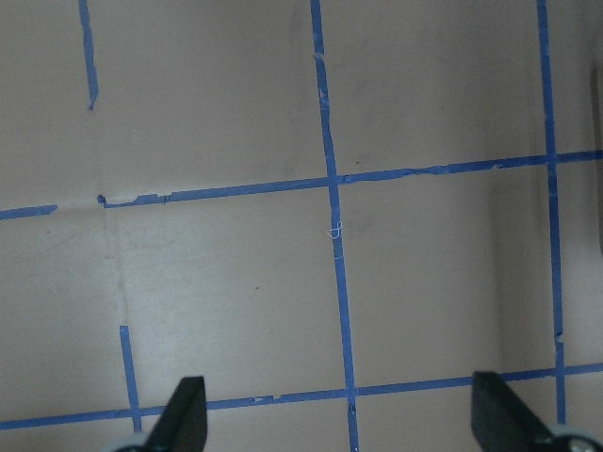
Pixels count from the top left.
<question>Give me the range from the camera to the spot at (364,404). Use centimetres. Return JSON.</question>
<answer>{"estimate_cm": 49.7}</answer>
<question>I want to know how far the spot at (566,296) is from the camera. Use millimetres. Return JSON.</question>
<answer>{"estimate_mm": 486}</answer>
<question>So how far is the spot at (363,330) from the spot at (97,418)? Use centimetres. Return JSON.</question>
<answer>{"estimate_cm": 31.9}</answer>
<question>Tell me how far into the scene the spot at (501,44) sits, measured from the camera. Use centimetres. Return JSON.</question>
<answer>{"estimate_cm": 46.2}</answer>
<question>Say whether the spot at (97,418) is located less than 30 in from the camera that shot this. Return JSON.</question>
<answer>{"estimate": true}</answer>
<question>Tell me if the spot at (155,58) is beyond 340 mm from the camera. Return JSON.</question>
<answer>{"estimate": true}</answer>
